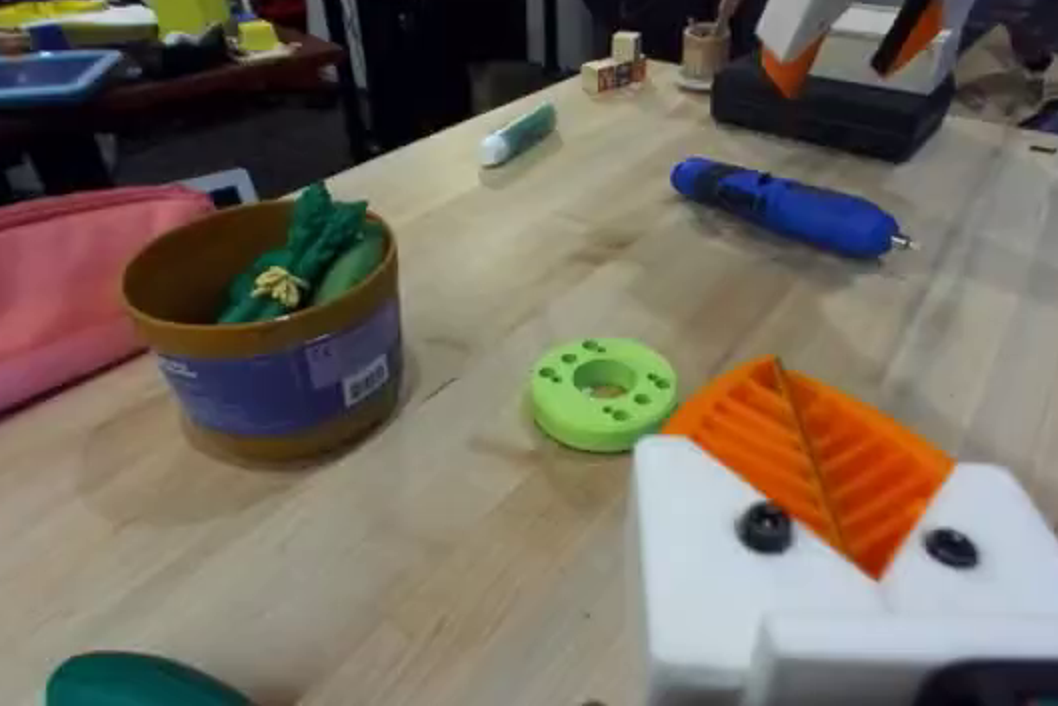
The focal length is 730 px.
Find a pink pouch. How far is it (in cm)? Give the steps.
Position in the image: (53, 247)
Endpoints: (72, 196), (97, 369)
Span in pixels = sqrt((97 - 72)^2 + (369 - 196)^2) = 175 px
True span ≈ 11.0 cm
Depth = focal length * true span / span in pixels = 730 * 11.0 / 175 = 45.9 cm
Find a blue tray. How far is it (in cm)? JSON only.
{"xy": [53, 77], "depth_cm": 121.6}
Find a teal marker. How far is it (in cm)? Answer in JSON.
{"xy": [533, 127], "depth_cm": 78.2}
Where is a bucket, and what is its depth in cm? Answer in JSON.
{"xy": [283, 383], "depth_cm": 35.8}
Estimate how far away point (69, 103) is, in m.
1.169
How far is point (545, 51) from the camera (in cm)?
340.8
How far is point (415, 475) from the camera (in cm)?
39.5
